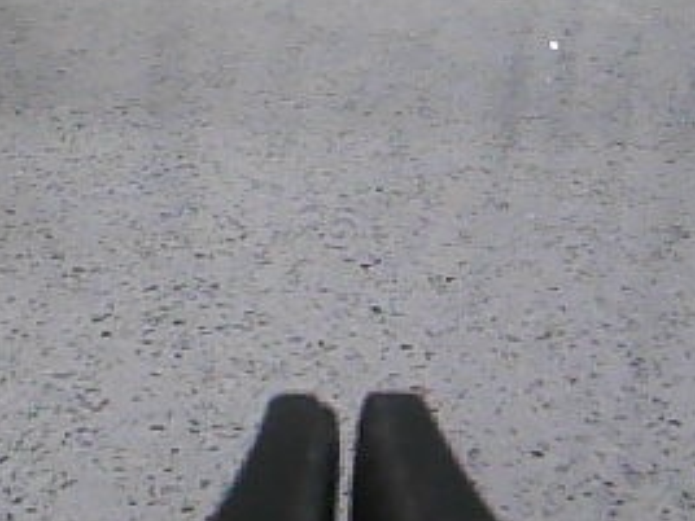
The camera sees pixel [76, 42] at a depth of 50 cm.
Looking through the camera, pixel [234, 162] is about 40 cm away.
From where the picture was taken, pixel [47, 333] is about 31 cm away.
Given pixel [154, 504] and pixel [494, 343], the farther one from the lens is pixel [494, 343].
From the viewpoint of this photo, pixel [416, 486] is 9 cm away.
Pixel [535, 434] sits 28 cm from the camera.
